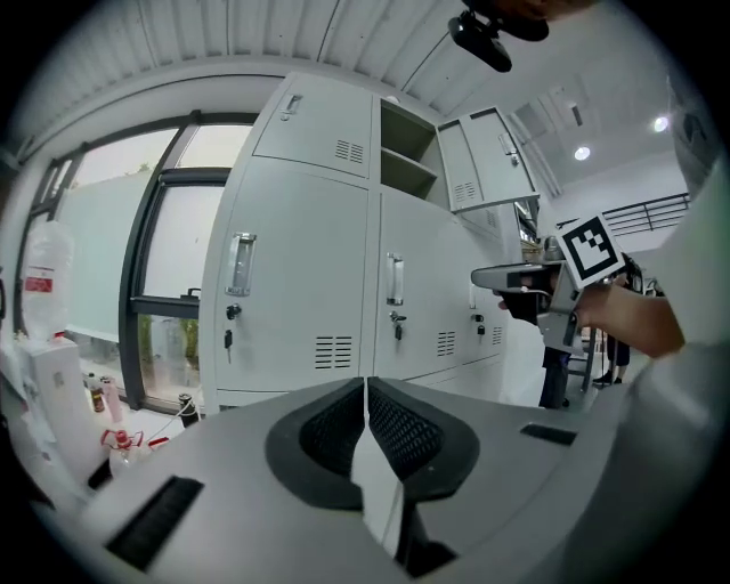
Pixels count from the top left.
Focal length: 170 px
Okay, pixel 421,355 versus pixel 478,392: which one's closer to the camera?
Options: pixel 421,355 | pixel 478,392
pixel 421,355
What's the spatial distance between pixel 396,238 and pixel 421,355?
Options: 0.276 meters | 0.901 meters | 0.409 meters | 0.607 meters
0.276 meters
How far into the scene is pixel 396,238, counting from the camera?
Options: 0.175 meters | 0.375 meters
0.375 meters
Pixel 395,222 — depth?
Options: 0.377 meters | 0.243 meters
0.377 meters
